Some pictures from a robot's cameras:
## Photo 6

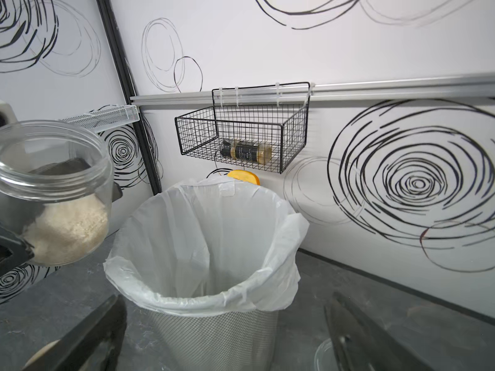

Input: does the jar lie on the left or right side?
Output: Left
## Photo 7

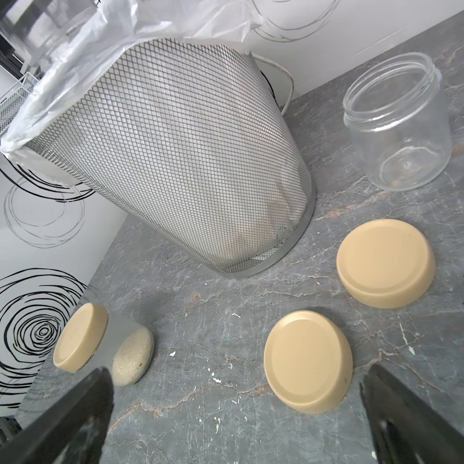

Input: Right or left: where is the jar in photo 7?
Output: Right
